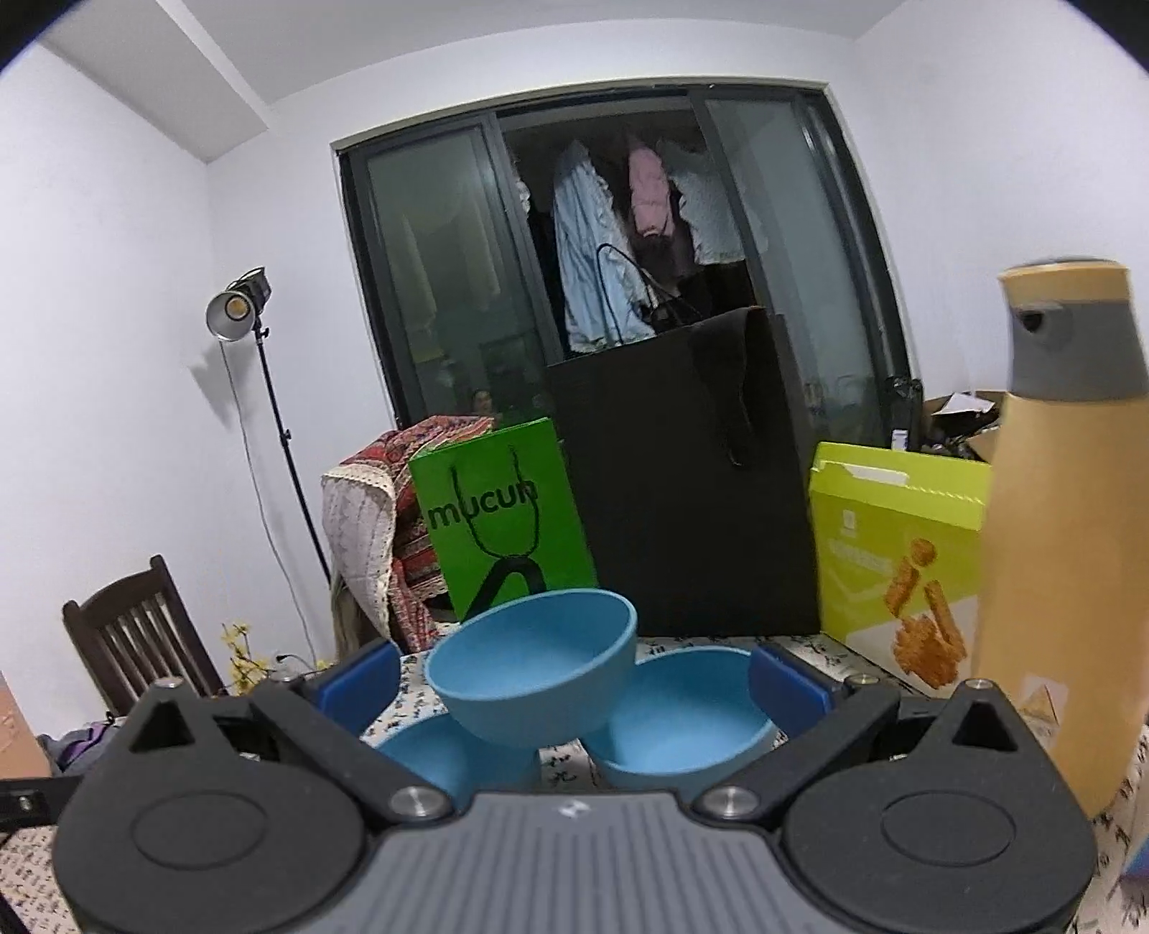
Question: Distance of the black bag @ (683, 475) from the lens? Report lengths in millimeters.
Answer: 542 millimeters.

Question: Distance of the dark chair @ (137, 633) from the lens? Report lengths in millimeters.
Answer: 938 millimeters.

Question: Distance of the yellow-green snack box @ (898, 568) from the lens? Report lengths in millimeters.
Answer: 373 millimeters.

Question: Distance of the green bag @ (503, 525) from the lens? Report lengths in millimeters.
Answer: 611 millimeters.

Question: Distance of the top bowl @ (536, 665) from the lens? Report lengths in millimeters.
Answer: 425 millimeters.

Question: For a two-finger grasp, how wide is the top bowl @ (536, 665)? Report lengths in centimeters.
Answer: 12.9 centimeters.

